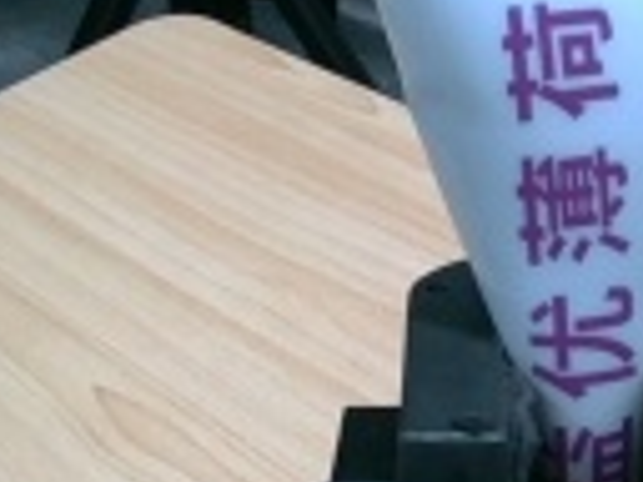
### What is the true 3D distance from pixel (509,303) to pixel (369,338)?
Estimated: 27.1 cm.

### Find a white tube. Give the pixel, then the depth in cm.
(585,57), 7.6 cm

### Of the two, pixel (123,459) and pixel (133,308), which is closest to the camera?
Pixel (123,459) is in front.

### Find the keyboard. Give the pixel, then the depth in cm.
No keyboard in view, so I can't say.

